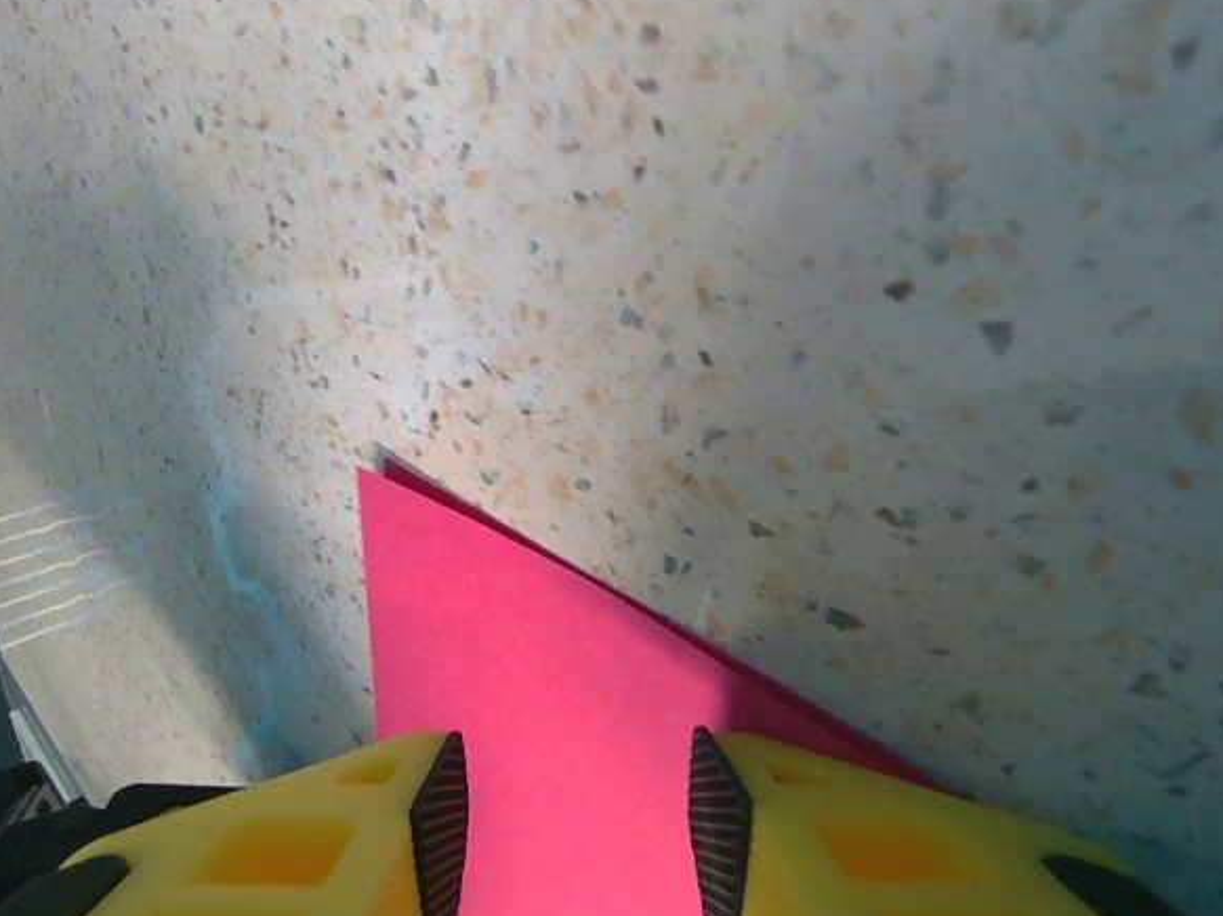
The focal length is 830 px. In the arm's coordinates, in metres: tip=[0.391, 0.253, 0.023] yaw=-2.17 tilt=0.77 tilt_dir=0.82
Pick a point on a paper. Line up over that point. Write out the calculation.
Paper: at (574, 696)
Spot straight below the gripper: (656, 713)
Gap right in the image ≈ -0.015 m
Gap up in the image ≈ -0.005 m, after correcting for the viewing angle (in raw pixels, the point is above the landing spot)
Image right, in the arm's axes = (cos(yaw), sin(yaw)) = (cos(-2.17), sin(-2.17)) = (-0.564, -0.826)
Image up, in the arm's axes = (-sin(yaw), cos(yaw)) = (0.826, -0.564)
Move = gap right × image right + gap up × image up = -0.015 × (-0.564, -0.826) + (-0.005) × (0.826, -0.564) = (0.004, 0.015) m
New position = tip + move = (0.391, 0.253) + (0.004, 0.015) = (0.395, 0.268) m
Distance to move = √(0.004² + 0.015²) = 0.016 m
Lined up already (within 0.02 m)? 0.016 < 0.02, so yes
